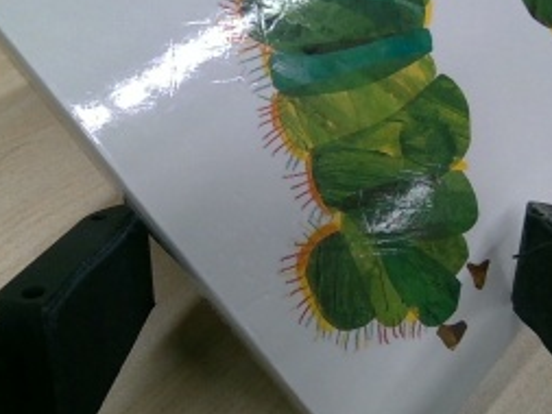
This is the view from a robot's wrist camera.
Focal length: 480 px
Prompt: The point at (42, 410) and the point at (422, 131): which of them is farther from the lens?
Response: the point at (422, 131)

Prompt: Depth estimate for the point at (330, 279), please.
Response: around 82 mm

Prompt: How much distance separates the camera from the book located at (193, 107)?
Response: around 75 mm

